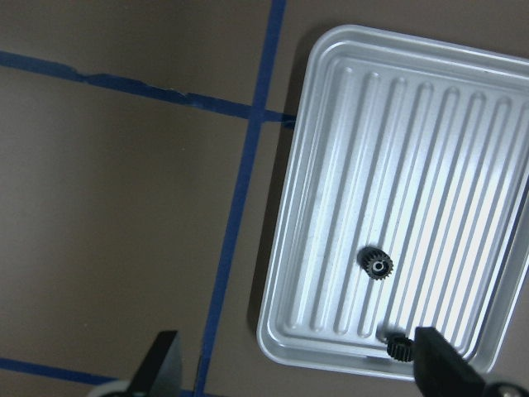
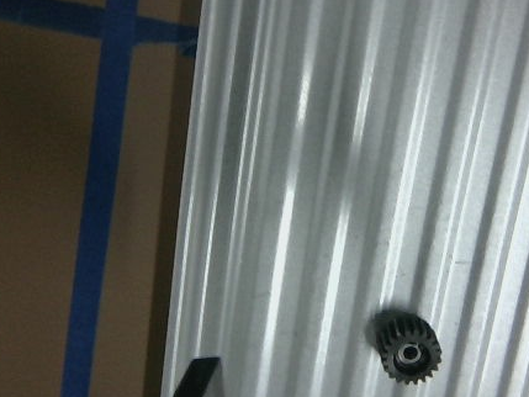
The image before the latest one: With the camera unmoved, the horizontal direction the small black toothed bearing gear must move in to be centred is left.
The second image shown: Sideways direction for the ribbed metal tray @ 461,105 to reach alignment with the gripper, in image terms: left.
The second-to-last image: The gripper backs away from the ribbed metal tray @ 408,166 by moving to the left.
